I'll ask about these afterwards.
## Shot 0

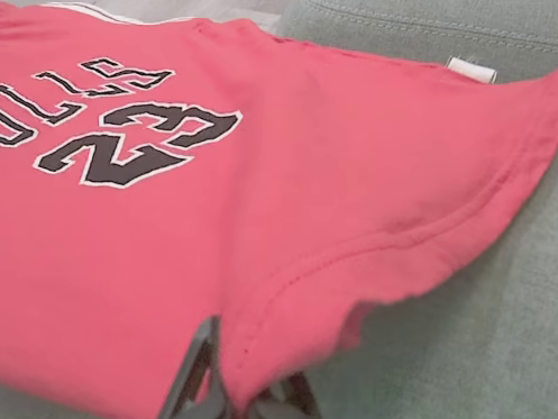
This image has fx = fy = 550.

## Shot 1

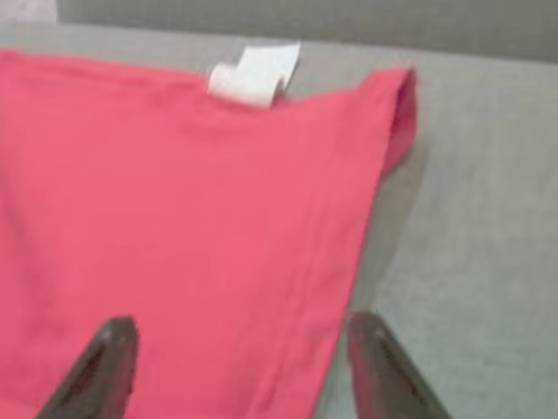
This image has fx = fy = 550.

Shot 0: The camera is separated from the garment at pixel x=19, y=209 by 21.6 cm.
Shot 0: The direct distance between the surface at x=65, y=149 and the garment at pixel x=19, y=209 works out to 4.6 cm.
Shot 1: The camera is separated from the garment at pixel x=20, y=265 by 17.0 cm.
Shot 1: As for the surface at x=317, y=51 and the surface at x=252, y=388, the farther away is the surface at x=317, y=51.
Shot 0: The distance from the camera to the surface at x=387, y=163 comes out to 22.5 cm.
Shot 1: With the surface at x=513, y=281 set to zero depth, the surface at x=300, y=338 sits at -2.3 cm.
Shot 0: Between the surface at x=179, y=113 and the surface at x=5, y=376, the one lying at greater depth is the surface at x=179, y=113.
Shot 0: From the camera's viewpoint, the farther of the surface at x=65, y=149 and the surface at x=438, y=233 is the surface at x=65, y=149.
